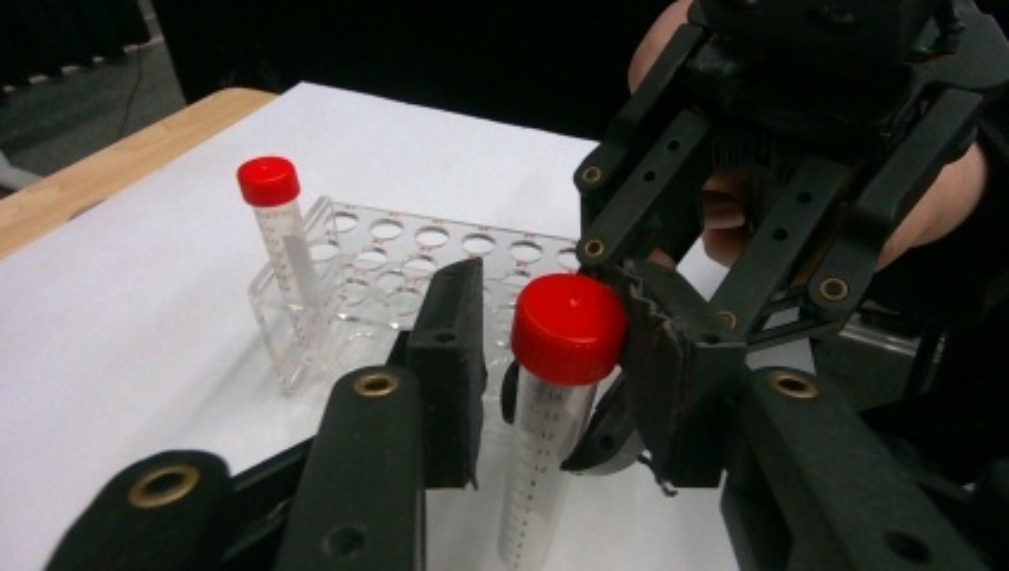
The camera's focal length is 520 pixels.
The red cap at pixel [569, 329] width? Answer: 2.1 centimetres
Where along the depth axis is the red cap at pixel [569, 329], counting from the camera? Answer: 9.3 centimetres
